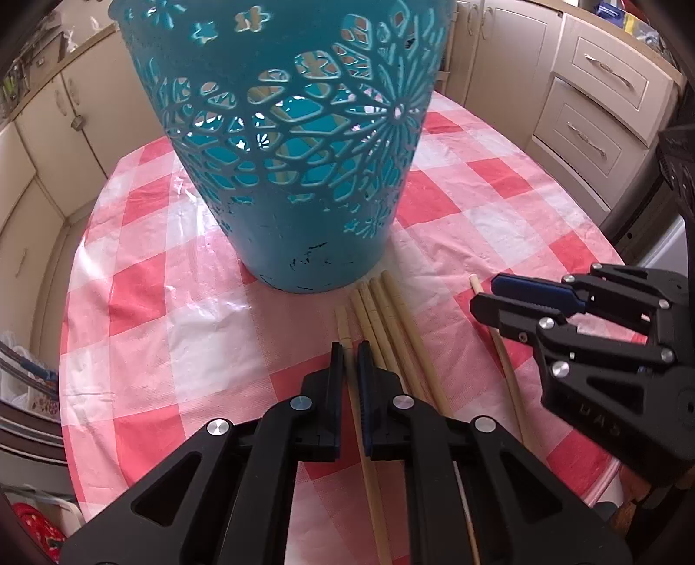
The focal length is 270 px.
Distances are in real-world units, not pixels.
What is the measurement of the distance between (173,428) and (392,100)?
0.172 m

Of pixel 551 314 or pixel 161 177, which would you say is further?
pixel 161 177

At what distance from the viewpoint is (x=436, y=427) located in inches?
2.48

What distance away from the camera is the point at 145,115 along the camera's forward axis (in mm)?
676

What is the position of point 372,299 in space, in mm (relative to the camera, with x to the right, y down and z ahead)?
(15, 9, 148)

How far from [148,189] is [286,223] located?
0.221 metres

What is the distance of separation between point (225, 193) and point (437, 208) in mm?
154

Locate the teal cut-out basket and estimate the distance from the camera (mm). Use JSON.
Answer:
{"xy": [286, 143], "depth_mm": 66}

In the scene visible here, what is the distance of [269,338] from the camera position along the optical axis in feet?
0.443

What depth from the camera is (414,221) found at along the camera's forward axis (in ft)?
0.594

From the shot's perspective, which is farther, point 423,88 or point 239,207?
point 239,207

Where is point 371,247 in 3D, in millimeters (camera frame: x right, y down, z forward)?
(13, -18, 137)

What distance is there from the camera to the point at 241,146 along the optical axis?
69 mm

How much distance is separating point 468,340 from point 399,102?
0.395 feet

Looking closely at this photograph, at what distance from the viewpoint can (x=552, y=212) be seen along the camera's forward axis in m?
0.192

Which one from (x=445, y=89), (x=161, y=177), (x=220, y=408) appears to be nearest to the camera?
(x=220, y=408)

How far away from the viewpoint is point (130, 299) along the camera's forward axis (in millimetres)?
143

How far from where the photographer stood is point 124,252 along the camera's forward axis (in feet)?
0.540
